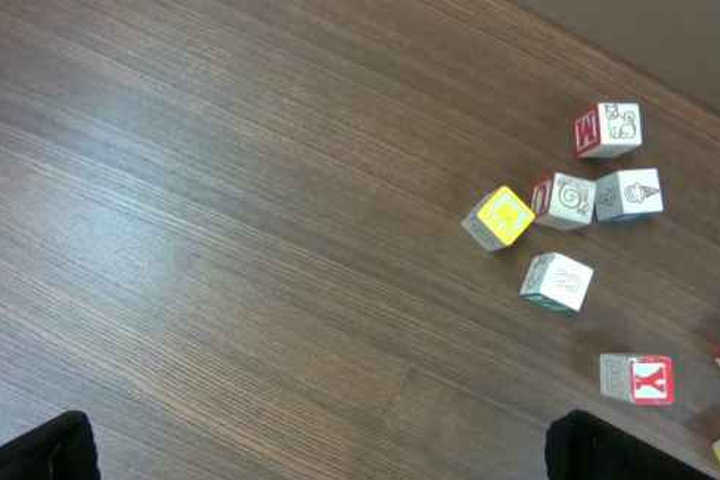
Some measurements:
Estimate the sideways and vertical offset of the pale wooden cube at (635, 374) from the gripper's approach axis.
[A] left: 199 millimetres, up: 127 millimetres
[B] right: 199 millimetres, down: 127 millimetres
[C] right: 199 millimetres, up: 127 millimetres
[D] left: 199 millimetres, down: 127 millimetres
B
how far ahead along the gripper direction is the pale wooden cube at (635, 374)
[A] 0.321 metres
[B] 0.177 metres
B
